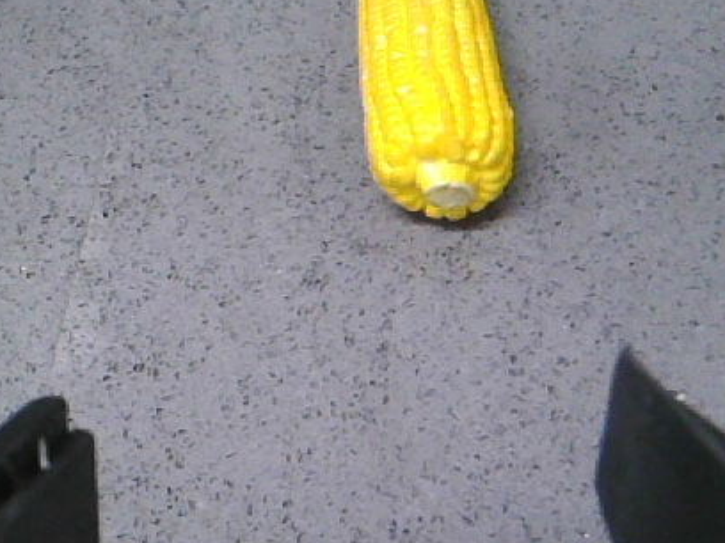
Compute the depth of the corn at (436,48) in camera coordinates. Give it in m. 0.299 m
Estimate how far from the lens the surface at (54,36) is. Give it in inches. 14.8 in
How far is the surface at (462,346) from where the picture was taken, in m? 0.289 m
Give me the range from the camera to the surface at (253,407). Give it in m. 0.279 m
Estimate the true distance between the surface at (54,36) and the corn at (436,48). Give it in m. 0.180 m
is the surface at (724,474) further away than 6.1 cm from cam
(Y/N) Y
